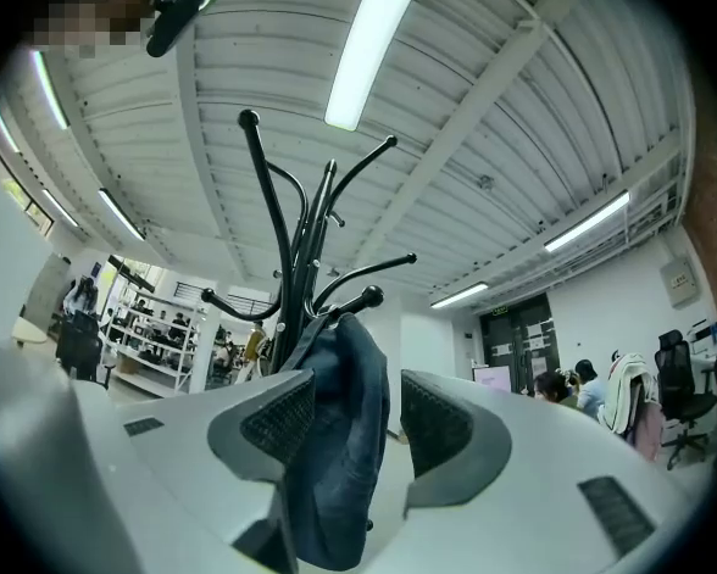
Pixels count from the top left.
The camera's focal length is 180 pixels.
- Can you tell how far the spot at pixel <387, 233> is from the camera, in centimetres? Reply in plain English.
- From the viewpoint of this photo, the spot at pixel <387, 233> is 201.6 cm away.
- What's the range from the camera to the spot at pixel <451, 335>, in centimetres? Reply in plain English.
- The spot at pixel <451, 335> appears at a camera distance of 374.0 cm.
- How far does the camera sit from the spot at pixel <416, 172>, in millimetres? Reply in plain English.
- The camera is separated from the spot at pixel <416, 172> by 1447 mm.
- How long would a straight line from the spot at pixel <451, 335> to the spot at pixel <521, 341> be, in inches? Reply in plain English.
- The real-world distance between the spot at pixel <451, 335> and the spot at pixel <521, 341> is approximately 61.8 in.
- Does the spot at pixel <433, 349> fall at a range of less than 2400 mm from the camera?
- Nope.
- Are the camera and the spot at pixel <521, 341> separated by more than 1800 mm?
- Yep.
